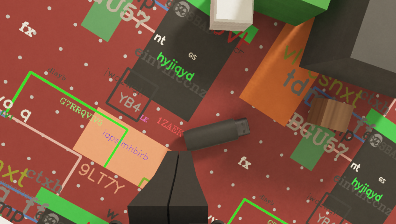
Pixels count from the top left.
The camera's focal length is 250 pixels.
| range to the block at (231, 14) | 15cm. |
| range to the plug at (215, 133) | 17cm. |
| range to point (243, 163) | 19cm. |
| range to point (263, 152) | 19cm. |
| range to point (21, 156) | 18cm. |
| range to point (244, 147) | 19cm. |
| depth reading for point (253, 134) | 19cm. |
